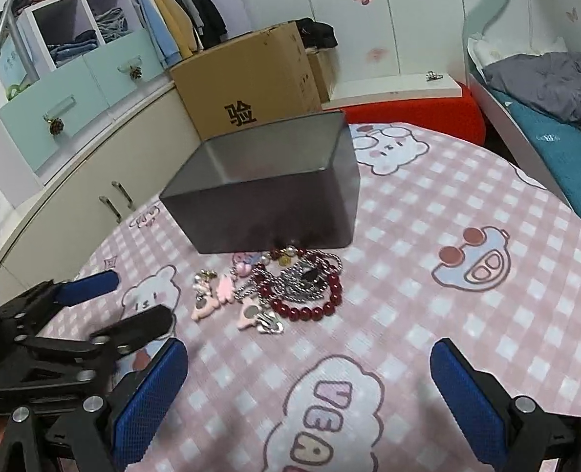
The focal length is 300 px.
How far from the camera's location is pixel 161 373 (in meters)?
0.086

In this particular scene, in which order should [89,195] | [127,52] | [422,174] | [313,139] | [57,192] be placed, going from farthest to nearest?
[127,52] → [89,195] → [57,192] → [422,174] → [313,139]

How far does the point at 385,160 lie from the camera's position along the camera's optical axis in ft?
0.910

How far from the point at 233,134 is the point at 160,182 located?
0.831 meters

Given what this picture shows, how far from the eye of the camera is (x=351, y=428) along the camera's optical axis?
0.128 m

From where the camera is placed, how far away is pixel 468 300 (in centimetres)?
15.5

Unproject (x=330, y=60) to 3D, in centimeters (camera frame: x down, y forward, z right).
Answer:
(-96.5, 144.7, 20.4)

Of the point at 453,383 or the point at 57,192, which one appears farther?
the point at 57,192

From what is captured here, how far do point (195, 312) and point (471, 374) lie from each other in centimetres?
18.8

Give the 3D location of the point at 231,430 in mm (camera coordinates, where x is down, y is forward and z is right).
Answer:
(110, 144, -36)

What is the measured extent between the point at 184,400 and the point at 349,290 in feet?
0.429

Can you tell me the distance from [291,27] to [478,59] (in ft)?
2.945

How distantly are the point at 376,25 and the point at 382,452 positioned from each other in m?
1.702

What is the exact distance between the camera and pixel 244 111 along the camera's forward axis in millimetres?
1044

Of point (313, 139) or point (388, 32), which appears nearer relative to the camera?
point (313, 139)

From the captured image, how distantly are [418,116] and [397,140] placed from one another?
1.142 meters

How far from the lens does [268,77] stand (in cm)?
93.4

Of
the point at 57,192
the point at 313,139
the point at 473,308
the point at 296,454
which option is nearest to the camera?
the point at 296,454

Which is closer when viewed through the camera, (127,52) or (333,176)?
(333,176)

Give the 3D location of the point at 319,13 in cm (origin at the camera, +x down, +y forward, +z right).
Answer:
(-117.1, 126.4, 13.2)

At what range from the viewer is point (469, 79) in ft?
4.071

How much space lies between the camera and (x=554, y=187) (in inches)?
22.49

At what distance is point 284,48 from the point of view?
2.899 ft
